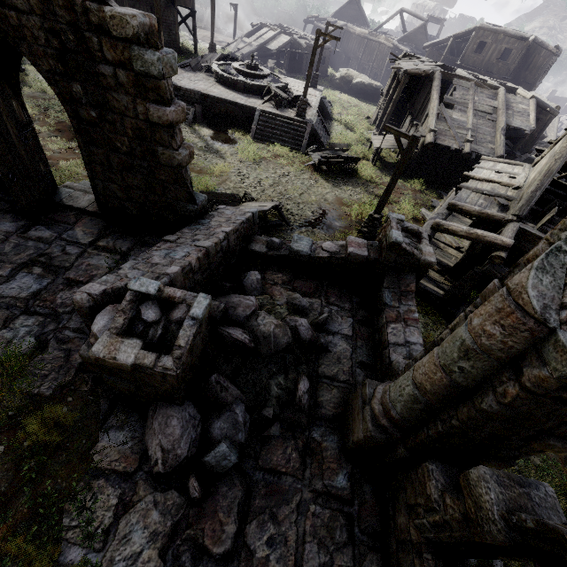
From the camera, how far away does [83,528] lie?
4168mm

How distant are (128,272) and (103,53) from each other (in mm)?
4492

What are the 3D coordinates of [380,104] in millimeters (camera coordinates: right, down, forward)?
(9004, -16651, 26312)

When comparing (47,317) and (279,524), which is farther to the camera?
(47,317)

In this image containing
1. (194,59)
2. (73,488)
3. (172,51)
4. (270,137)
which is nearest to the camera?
(73,488)

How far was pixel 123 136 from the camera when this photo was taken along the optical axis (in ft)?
22.7

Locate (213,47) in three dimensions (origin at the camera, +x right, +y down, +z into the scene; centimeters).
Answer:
(-645, -2189, 2628)

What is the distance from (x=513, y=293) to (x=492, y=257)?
27.6 ft

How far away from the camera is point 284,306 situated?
7.71 m

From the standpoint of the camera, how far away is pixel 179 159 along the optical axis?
708cm

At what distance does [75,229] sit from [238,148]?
1229cm

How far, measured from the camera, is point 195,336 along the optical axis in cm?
459

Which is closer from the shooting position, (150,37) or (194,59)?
(150,37)

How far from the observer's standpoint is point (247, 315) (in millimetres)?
6613

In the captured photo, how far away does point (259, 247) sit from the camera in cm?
877

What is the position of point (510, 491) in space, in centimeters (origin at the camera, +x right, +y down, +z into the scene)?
(251, 230, 314)

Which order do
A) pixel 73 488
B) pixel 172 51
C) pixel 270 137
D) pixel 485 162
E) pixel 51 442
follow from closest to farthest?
pixel 73 488, pixel 51 442, pixel 172 51, pixel 485 162, pixel 270 137

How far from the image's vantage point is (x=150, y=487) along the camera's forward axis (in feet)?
15.2

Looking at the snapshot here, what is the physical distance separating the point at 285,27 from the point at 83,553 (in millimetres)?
54185

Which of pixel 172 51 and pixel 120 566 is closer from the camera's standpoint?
pixel 120 566

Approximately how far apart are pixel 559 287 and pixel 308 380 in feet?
15.5

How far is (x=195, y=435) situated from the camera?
16.3ft

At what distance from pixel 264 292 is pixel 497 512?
610cm
